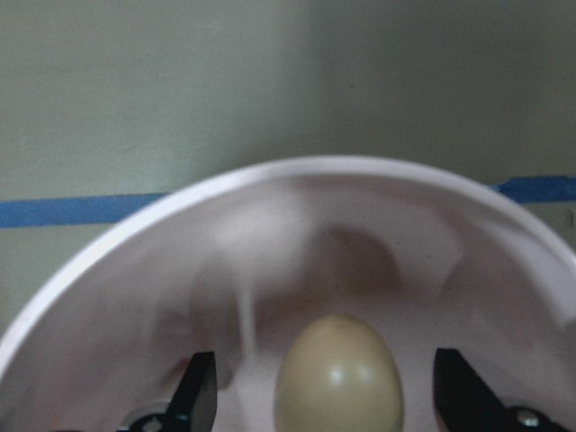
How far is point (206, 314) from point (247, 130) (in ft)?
0.221

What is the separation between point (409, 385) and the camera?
14.0cm

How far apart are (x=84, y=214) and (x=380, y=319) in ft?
0.374

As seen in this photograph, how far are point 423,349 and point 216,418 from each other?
8.2cm

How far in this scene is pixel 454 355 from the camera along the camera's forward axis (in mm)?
129

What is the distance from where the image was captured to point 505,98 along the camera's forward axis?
149 mm

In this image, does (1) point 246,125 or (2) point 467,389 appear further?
(1) point 246,125

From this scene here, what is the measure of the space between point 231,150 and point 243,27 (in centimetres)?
4.2

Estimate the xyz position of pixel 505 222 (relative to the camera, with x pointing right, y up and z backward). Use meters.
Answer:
(0.079, -0.003, -0.153)

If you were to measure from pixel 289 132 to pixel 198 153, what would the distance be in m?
0.033

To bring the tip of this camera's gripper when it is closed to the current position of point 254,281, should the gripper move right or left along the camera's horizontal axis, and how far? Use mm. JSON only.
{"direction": "left", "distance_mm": 25}

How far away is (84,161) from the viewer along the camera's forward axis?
147 millimetres

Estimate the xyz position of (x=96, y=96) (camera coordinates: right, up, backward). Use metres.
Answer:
(-0.067, 0.041, -0.143)

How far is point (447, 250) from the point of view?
149 mm

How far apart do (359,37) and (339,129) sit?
3.2 cm

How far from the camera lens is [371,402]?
134 mm

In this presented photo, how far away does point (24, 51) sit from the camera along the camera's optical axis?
140 millimetres

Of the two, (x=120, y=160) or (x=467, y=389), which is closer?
(x=467, y=389)

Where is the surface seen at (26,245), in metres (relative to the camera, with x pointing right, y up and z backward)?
(-0.097, -0.011, -0.151)

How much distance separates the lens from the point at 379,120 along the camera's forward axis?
0.487 feet

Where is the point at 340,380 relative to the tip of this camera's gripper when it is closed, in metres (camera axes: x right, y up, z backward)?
(0.004, 0.004, 0.024)

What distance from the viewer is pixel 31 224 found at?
5.91 inches

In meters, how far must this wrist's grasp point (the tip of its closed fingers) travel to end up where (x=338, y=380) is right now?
0.025
